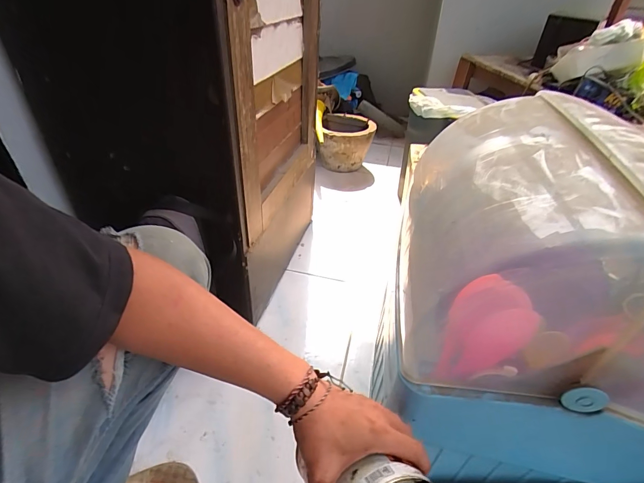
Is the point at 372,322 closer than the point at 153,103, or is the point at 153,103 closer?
the point at 153,103

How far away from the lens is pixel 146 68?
0.47 m

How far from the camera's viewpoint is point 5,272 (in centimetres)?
19.3

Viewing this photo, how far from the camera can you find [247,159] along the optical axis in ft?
1.79

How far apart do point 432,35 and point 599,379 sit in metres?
2.14

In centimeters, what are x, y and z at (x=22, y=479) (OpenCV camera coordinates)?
(-24.1, 19.2, 28.6)

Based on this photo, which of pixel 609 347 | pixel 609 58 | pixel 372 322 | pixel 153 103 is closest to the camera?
pixel 609 347

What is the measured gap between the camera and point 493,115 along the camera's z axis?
54.7 cm

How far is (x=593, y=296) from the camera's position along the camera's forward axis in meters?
0.29

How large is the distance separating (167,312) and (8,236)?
12.6 centimetres

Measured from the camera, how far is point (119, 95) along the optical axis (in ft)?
1.65

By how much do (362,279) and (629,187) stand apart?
0.59 m

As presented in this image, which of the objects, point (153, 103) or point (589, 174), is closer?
point (589, 174)

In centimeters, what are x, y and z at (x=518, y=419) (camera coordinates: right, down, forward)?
(21.0, 18.9, 37.8)

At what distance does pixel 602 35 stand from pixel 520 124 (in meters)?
0.65

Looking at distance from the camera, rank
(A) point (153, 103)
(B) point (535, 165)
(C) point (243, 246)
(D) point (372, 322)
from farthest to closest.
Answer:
(D) point (372, 322) → (C) point (243, 246) → (A) point (153, 103) → (B) point (535, 165)

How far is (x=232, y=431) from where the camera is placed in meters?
0.58

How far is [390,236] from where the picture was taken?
1.02 metres

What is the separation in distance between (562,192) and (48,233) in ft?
1.35

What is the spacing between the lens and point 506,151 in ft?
1.38

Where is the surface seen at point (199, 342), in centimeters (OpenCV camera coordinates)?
(-10.5, 8.7, 30.5)

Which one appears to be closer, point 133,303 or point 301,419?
point 133,303

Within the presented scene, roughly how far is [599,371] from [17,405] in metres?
0.51
